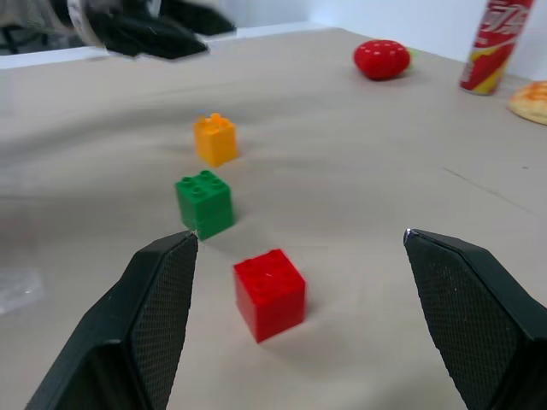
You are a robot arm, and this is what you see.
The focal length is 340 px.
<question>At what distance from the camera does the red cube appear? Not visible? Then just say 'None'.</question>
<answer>17.5 cm</answer>
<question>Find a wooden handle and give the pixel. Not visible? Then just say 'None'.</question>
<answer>None</answer>
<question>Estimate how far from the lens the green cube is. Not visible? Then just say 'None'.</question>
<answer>24.1 cm</answer>
